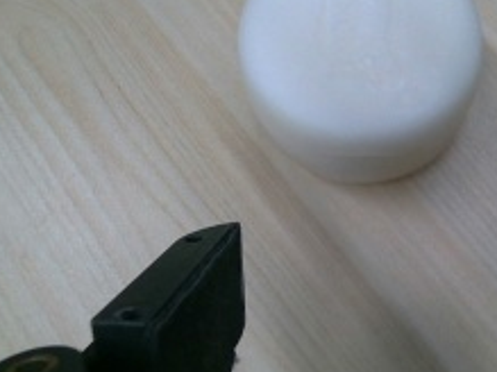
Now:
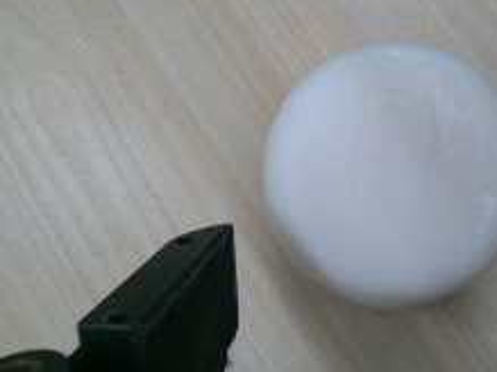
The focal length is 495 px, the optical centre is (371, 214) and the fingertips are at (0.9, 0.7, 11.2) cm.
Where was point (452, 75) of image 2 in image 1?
out of view
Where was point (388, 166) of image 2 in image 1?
[350, 29]
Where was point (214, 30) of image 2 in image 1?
out of view
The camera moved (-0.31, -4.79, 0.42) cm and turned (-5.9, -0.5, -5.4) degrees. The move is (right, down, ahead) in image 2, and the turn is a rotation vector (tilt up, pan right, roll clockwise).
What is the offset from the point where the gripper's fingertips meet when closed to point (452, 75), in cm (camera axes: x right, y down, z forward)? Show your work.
Match in image 1: out of view, so can't triangulate
Estimated depth ≈ 11.7 cm
Right of the camera = (x - centre x) · depth / focal length = (452 - 371) · 11.7 / 495 = 1.9 cm
Down from the camera = (y - centre y) · depth / focal length = (75 - 214) · 11.7 / 495 = -3.3 cm
Offset = (right, down, depth) - fingertips = (1.9, -3.3, 11.7) - (0.9, 0.7, 11.2) = (1.0, -4.0, 0.5) cm
Between the fingers? no
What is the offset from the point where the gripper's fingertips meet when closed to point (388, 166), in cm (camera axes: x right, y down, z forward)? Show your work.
Match in image 1: (350, 29)
Lens distortion: small
With the camera's turn undone = (350, 29) rotated by (5.9, 0.5, 5.4) degrees = (374, -33)
Shift in y = -33 - 166 = -199 px
Pixels from centre = -33 - 214 = -247 px
Depth = (focal length · move down - pixels from centre · move ahead) / shift = (495 · (-4.79) - (-247) · 0.42) / (-199) = (-2371.05 - (-103.74)) / (-199) = -2267.31 / (-199) = 11.4 cm
Right of the camera = (x - centre x) · depth / focal length = (388 - 371) · 11.4 / 495 = 0.4 cm
Down from the camera = (y - centre y) · depth / focal length = (166 - 214) · 11.4 / 495 = -1.1 cm
Offset = (right, down, depth) - fingertips = (0.4, -1.1, 11.4) - (0.9, 0.7, 11.2) = (-0.5, -1.8, 0.2) cm
Between the fingers? maybe
